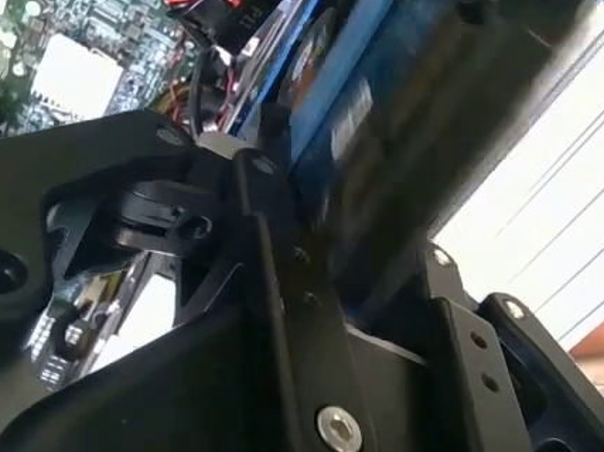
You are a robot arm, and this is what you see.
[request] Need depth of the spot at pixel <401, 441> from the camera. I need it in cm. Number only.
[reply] 7.8
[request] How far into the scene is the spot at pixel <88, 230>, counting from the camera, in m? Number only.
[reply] 0.097
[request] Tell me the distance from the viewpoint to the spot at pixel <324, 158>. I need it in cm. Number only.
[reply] 11.4
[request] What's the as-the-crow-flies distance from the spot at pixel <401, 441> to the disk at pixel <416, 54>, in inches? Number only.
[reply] 2.4
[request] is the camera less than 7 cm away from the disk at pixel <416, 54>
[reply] nope
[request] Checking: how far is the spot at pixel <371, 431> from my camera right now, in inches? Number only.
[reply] 2.7
